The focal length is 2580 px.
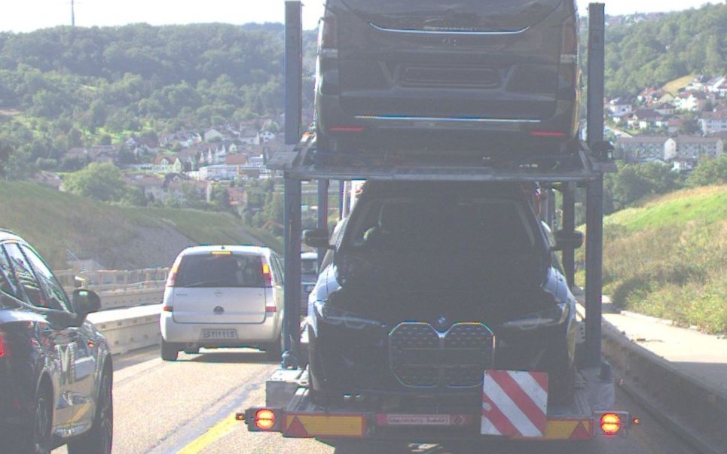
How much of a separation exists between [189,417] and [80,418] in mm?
9086

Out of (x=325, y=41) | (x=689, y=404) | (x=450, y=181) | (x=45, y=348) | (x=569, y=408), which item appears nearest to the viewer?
(x=45, y=348)

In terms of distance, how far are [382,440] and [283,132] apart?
7.24 ft

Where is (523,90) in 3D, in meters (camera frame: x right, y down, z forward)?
(1.08, -0.91, 17.36)

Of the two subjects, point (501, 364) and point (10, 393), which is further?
point (501, 364)

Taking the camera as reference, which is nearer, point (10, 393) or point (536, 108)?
point (10, 393)

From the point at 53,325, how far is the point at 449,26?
390 cm

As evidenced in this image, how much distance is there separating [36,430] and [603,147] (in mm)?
5672

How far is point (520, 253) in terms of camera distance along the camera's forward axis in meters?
17.3

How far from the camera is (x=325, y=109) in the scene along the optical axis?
2056 centimetres

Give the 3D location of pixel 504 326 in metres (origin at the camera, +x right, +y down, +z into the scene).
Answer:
(0.91, 0.63, 16.57)

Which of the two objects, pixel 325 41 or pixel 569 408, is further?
pixel 325 41

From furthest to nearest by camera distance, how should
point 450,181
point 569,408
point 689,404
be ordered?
point 689,404, point 450,181, point 569,408

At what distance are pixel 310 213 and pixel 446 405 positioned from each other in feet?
6.60

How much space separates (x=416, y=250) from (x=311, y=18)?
3238 millimetres

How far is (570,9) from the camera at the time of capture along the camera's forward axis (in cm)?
1730

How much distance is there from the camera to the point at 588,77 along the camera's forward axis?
17280mm

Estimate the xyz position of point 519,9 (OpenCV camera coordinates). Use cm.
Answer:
(104, -145, 1730)

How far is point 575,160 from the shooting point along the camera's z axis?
17.7 m

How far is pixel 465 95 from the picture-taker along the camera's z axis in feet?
56.9

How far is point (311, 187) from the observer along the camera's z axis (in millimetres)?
20310

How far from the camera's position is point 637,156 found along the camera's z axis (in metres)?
18.2

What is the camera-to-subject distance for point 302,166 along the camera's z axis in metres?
17.7
